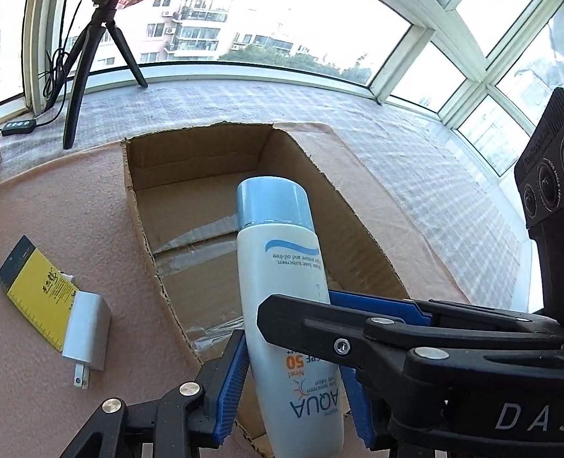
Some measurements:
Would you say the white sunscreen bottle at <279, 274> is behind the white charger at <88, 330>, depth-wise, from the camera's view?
no

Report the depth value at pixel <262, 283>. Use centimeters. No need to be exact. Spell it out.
eleven centimetres

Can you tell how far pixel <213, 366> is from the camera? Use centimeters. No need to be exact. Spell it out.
eight centimetres

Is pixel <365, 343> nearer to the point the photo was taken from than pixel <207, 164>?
yes

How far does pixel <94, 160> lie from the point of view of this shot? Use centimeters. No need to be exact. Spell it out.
twenty-six centimetres

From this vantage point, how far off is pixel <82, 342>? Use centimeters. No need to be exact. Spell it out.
thirteen centimetres

